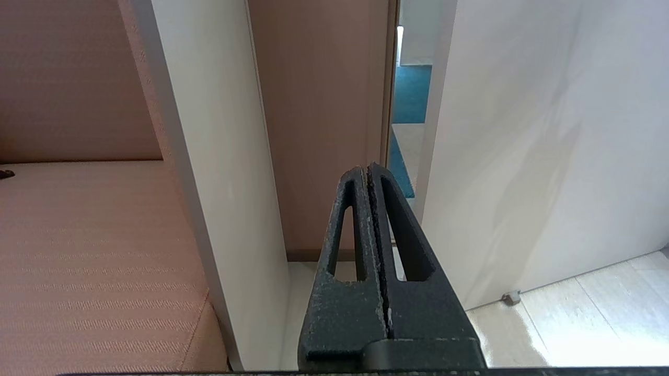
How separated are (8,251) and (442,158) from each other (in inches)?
29.43

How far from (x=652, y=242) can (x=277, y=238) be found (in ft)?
3.572

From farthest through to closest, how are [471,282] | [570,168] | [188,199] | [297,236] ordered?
[297,236]
[471,282]
[570,168]
[188,199]

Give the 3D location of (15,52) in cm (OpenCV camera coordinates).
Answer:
(-61.6, -26.4, 64.8)

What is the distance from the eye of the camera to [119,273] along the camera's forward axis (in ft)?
1.626

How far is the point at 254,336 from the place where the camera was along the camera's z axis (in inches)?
24.42

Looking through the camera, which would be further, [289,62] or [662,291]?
[662,291]

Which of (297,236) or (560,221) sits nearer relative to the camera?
(560,221)

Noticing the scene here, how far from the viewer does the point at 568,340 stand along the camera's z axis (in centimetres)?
82.7

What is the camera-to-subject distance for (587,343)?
0.820 m

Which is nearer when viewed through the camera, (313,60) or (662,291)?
(313,60)

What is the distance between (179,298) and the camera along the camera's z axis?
46.1 centimetres

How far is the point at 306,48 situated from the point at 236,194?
38.8 centimetres

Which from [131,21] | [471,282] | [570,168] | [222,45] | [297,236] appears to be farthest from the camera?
[297,236]

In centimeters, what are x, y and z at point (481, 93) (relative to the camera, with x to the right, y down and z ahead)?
(24.0, -15.9, 55.7)

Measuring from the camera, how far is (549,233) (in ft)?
2.667

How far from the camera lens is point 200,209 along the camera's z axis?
1.346 ft

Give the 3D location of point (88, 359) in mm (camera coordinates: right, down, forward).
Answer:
(-289, 199, 390)

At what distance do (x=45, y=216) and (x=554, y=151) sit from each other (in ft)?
3.224

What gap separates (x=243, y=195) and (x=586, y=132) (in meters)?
0.663

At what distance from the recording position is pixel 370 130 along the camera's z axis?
2.813 feet

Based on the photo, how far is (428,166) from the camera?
0.628m

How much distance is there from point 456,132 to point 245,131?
0.372m
